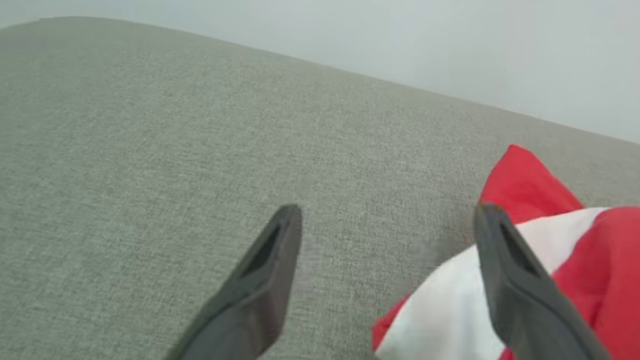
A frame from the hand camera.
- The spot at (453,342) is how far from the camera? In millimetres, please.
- It's about 119 millimetres away.
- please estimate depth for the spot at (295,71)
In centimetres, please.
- I'd estimate 39.3 centimetres.
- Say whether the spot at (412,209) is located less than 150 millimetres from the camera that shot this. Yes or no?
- No
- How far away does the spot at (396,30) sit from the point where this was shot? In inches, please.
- Around 21.5 inches.
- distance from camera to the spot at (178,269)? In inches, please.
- The depth is 7.9 inches.
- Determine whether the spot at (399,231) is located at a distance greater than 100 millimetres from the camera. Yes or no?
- Yes
